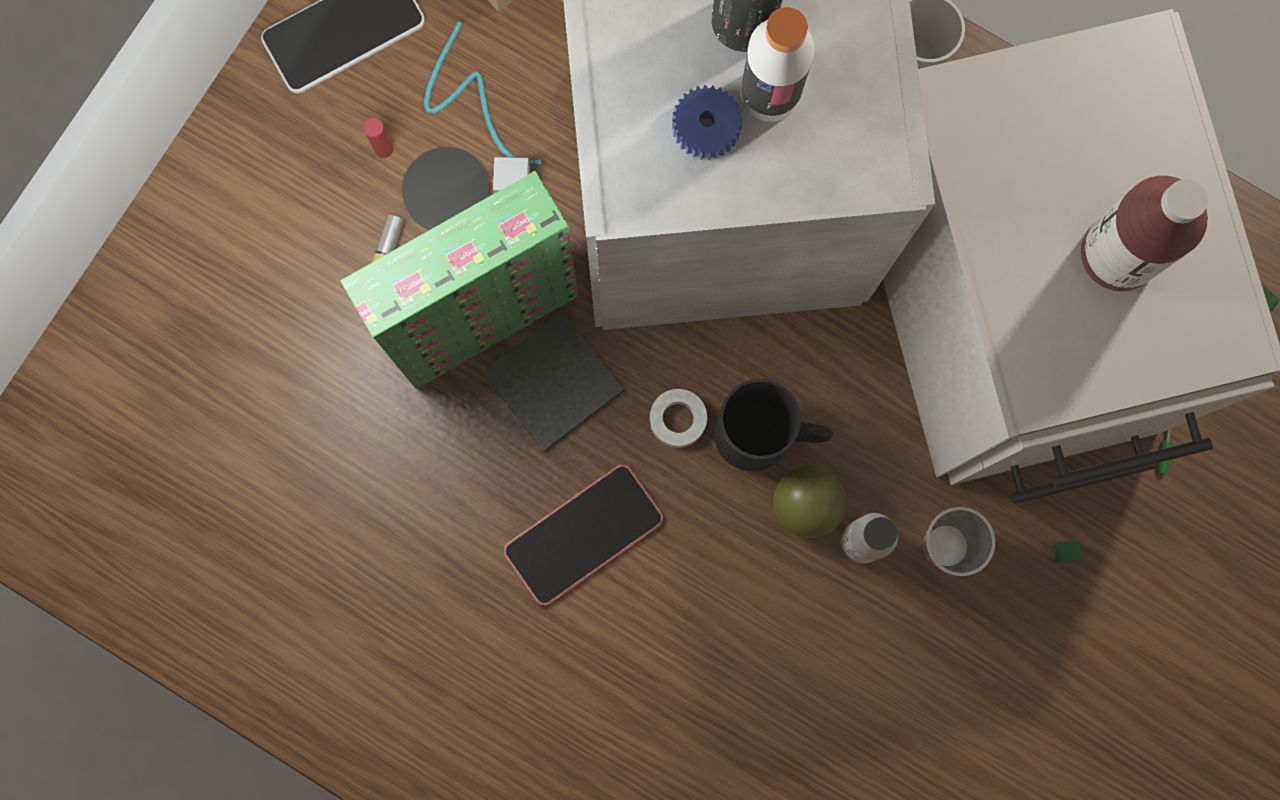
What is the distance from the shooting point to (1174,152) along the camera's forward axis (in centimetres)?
142.2

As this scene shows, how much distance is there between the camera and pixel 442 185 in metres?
1.75

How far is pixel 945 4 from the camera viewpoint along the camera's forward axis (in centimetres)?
170.0

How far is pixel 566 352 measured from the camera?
1.72m

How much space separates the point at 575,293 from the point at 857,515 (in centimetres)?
36.3

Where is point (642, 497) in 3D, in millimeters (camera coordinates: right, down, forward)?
(3, 98, 1699)

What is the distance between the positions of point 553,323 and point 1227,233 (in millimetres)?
659

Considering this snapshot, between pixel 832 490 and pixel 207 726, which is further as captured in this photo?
pixel 207 726

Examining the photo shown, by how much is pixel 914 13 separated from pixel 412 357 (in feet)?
2.05

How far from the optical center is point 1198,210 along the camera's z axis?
123.9 cm

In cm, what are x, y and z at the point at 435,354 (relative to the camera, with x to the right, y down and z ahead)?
(-19.6, -4.4, 162.2)

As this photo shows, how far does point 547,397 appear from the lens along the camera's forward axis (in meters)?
1.71

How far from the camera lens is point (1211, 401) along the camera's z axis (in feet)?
4.60

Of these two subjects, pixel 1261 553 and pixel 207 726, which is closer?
pixel 1261 553

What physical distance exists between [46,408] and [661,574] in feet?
2.12

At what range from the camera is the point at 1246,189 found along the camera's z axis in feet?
5.77

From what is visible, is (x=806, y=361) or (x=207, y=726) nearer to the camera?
(x=806, y=361)
